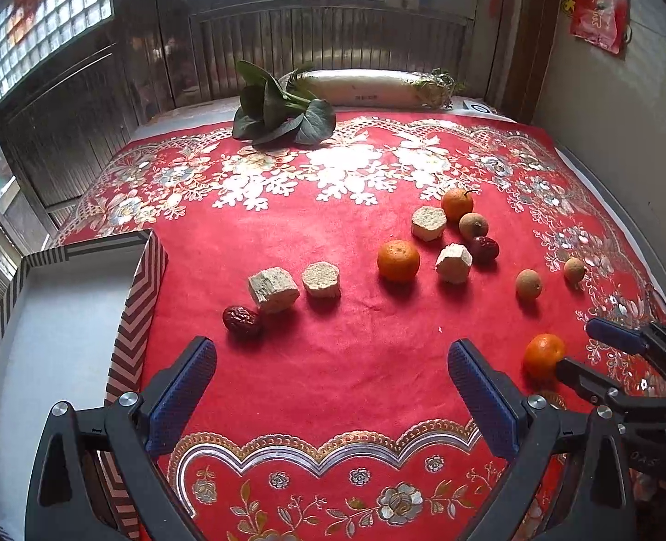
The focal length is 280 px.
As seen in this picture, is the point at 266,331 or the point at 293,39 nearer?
the point at 266,331

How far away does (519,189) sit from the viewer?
29.9 centimetres

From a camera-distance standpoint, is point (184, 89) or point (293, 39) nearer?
point (293, 39)

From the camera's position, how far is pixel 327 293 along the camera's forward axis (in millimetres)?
198

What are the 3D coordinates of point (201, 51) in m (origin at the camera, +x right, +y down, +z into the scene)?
(-0.291, -0.482, 0.436)

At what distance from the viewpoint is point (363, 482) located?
0.127 meters

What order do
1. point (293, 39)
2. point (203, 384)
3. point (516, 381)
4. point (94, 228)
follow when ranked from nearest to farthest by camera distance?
point (203, 384), point (516, 381), point (94, 228), point (293, 39)

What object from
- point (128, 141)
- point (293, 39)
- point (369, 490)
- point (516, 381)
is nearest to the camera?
point (369, 490)

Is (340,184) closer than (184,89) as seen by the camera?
Yes

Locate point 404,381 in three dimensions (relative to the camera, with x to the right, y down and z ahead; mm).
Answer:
(45, 70, 166)

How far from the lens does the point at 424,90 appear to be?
39.8 cm

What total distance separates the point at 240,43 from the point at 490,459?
75.0cm

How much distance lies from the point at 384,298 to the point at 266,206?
147mm

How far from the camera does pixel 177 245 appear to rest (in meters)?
0.236

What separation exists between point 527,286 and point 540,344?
58mm

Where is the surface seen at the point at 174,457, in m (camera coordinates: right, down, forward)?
(-0.098, 0.117, 0.127)

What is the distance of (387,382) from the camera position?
166 mm

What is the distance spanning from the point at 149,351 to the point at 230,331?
0.069 meters

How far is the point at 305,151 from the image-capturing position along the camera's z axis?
1.081 feet

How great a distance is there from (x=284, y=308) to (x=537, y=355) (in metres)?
0.180

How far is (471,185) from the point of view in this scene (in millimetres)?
297

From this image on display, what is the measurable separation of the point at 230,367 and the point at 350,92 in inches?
17.27

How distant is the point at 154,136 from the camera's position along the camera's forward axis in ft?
1.323
